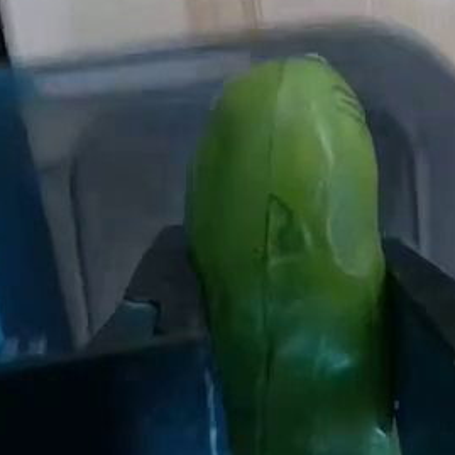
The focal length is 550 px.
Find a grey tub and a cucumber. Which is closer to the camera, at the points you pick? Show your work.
Grey tub: pixel (428, 120), depth ≈ 16.8 cm
Cucumber: pixel (290, 256), depth ≈ 7.8 cm
Compare the depths: 7.8 < 16.8
Answer: cucumber
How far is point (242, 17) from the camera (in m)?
0.185
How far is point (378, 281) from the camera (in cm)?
8.4
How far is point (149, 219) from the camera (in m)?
0.199
